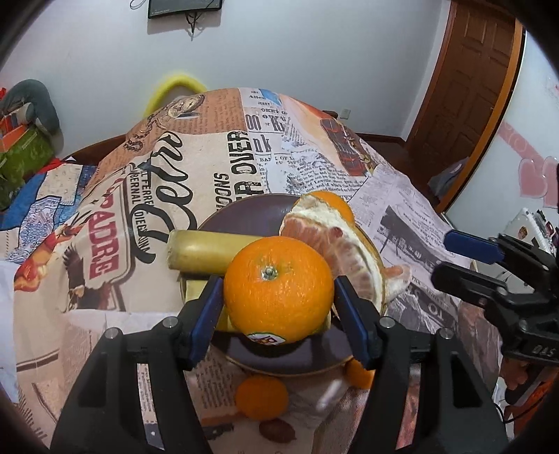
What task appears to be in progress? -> Picking up a piece of fruit
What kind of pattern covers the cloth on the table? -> The cloth is covered with a collage of newspaper-style printed text and pictures.
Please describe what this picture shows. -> A black gripper is positioned around a large orange fruit above a dark plate holding other fruit, on a table covered with a printed cloth in a room with a wooden door.
How far off is the point at <389, 326> from whoever took this picture? No need to be exact. -> 7 cm, roughly.
